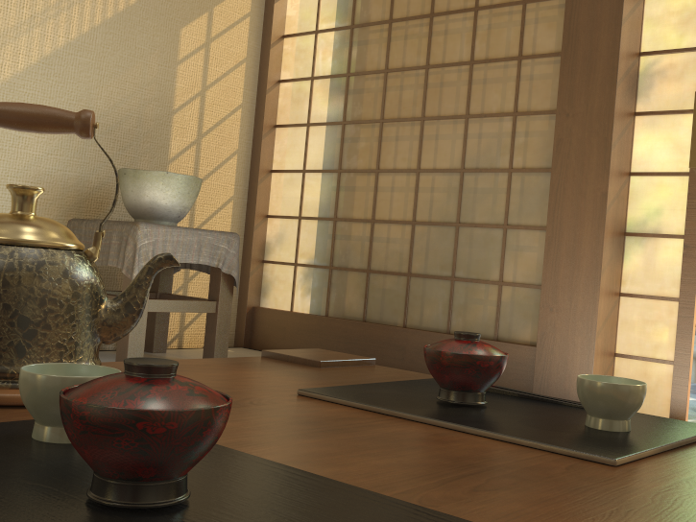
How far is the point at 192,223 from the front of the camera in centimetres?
445

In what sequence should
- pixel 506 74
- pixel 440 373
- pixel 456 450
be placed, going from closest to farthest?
pixel 456 450 → pixel 440 373 → pixel 506 74

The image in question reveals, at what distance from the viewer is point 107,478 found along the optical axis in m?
0.50

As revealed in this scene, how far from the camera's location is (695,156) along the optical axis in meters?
3.22

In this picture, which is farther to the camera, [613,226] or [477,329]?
[477,329]

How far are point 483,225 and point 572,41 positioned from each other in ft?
2.88

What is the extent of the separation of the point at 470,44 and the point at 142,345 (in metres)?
1.98

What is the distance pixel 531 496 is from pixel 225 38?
4.21m

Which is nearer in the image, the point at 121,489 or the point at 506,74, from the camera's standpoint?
the point at 121,489

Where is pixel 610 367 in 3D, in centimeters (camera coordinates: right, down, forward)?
(107, 43, 342)

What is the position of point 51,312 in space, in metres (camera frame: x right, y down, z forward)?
(-0.29, 0.05, 0.84)

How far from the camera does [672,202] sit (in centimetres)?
333

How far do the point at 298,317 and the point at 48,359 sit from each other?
3.62 m

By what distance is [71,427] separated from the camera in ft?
1.60

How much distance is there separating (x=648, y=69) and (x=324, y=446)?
312cm

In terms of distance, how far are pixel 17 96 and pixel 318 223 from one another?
154 cm

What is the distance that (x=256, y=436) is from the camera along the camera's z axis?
0.76m

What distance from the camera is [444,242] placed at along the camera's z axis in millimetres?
3929

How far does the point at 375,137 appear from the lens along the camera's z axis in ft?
13.9

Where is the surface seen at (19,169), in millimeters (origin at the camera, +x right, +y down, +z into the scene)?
(-1408, -395, 3752)

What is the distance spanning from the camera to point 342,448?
0.73m

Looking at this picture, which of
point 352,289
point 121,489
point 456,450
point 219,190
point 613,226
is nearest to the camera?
point 121,489

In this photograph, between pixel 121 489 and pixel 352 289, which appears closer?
pixel 121 489
